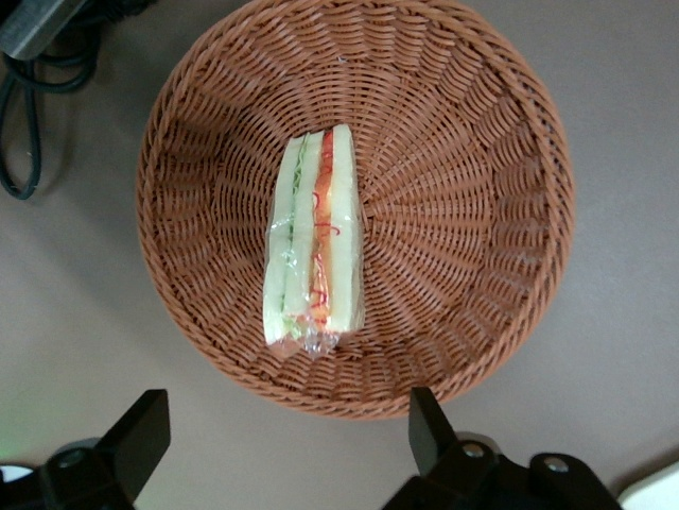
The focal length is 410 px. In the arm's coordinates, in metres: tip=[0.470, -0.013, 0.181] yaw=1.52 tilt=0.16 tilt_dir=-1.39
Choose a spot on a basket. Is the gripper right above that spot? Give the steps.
Basket: at (465, 180)
Where the gripper would land: (334, 339)
Gap right in the image ≈ 0.079 m
Gap up in the image ≈ 0.080 m
Image right, in the arm's axes = (cos(yaw), sin(yaw)) = (cos(1.52), sin(1.52)) = (0.051, 0.999)
Image up, in the arm's axes = (-sin(yaw), cos(yaw)) = (-0.999, 0.051)
Move = gap right · image right + gap up · image up = 0.079 · (0.051, 0.999) + 0.080 · (-0.999, 0.051) = (-0.076, 0.083) m
Goal = tip + move = (0.470, -0.013) + (-0.076, 0.083) = (0.394, 0.070) m
Distance to move = √((-0.076)² + 0.083²) = 0.113 m
Lined up (within 0.02 m)? 0.113 ≥ 0.02, so no
